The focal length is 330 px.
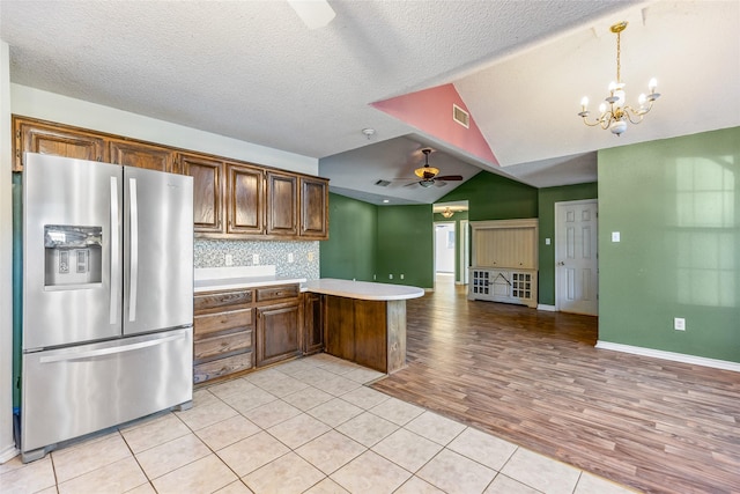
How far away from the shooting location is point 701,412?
2.46 m

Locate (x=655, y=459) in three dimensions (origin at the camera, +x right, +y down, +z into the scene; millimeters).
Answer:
(1656, 1236, 1913)

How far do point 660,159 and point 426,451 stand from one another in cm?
408

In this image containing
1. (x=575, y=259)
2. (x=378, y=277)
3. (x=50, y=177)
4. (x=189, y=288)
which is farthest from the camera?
(x=378, y=277)

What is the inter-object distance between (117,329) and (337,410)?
1602 millimetres

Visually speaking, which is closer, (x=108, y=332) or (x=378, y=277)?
(x=108, y=332)

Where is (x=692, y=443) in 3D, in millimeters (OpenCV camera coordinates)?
(2028, 1238, 2074)

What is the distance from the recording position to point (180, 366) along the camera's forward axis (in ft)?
8.04

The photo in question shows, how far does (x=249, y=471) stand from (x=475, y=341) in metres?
3.20

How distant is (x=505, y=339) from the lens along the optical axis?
4383mm

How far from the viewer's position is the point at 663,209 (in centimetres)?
371

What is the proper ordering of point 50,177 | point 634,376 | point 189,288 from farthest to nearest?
point 634,376, point 189,288, point 50,177

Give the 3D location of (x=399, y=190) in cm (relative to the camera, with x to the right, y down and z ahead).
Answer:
(68, -131, 763)

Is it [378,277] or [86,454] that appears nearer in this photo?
[86,454]

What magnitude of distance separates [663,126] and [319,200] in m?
3.90

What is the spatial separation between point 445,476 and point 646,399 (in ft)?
6.72

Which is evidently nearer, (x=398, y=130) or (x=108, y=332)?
(x=108, y=332)

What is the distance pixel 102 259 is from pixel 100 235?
16cm

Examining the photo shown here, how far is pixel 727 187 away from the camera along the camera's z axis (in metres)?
3.38

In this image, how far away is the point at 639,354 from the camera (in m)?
3.80

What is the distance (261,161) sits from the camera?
3.71m

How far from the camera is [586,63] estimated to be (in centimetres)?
334

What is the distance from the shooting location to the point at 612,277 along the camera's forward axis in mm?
4023
